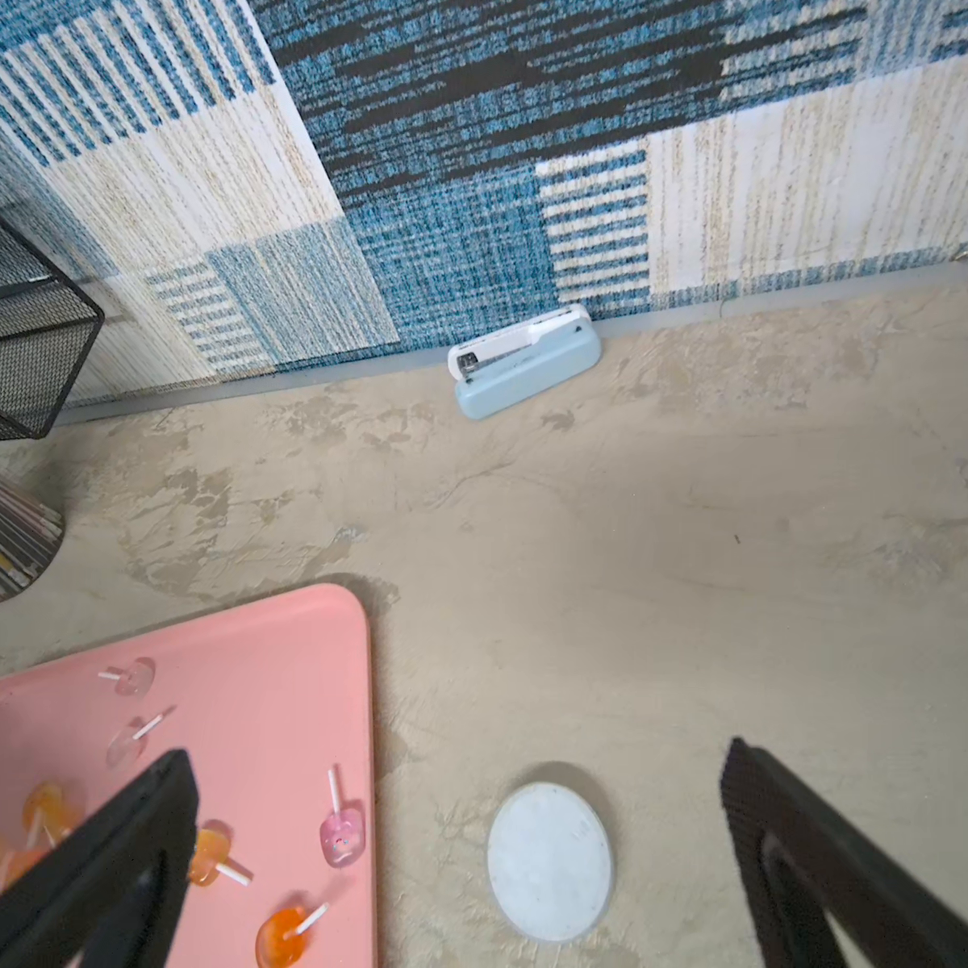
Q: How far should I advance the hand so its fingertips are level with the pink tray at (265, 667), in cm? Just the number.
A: 18.6
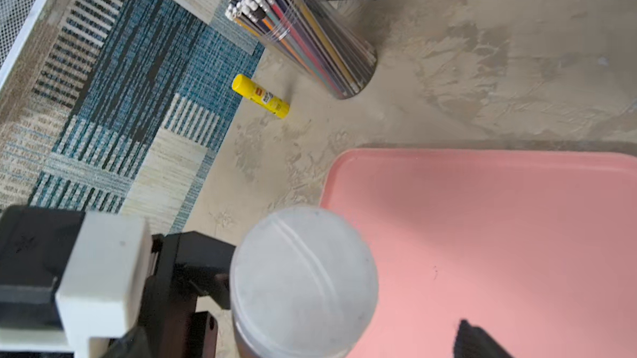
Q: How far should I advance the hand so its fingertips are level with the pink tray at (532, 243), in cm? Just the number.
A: 15.8
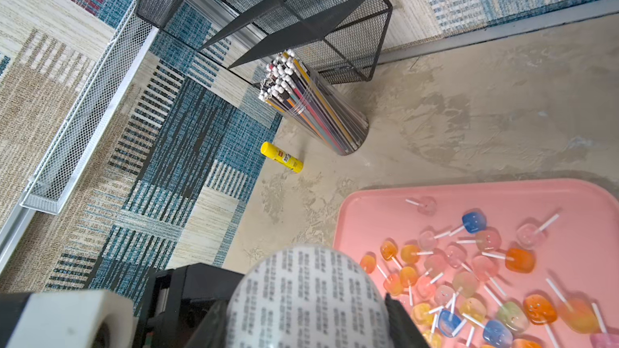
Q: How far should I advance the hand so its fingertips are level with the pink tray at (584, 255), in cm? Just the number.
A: 11.9
